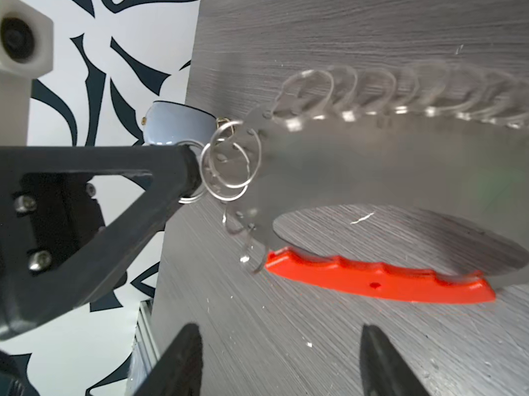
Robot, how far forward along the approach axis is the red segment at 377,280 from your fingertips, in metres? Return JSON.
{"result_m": 0.058}
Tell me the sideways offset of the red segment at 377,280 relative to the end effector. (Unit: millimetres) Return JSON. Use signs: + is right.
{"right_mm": 49}
